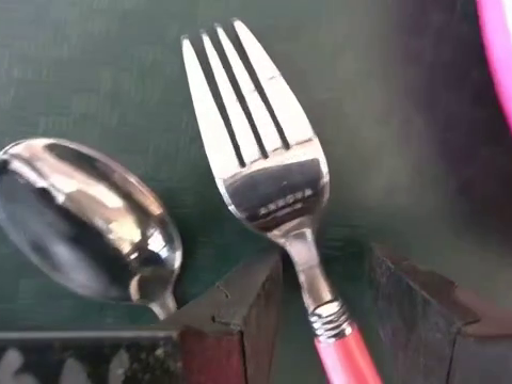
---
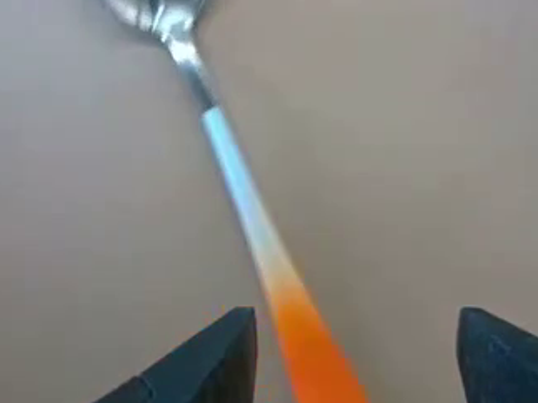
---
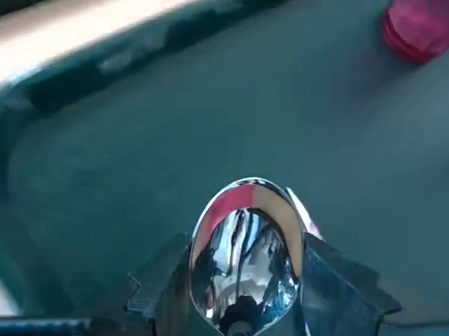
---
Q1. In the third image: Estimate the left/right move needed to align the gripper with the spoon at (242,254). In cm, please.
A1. left 0.2 centimetres

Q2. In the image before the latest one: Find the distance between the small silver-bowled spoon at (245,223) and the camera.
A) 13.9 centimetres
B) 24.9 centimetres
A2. A

